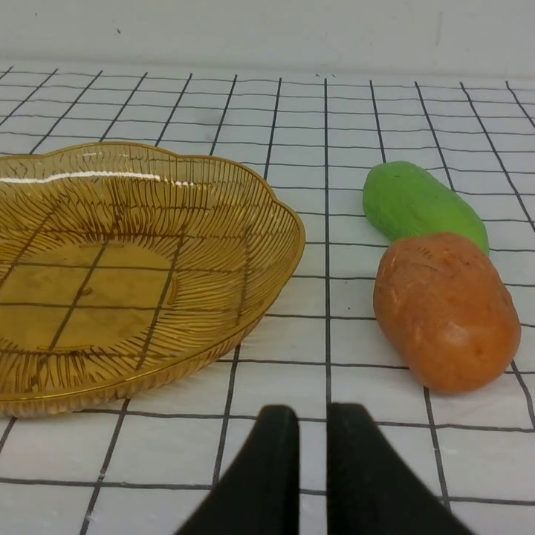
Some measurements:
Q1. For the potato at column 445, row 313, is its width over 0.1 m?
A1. No.

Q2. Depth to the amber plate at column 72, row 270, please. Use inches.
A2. About 16.2 in.

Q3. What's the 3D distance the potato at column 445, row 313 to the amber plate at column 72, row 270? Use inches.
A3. 9.1 in

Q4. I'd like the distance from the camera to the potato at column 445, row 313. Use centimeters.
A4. It's 30.4 cm away.

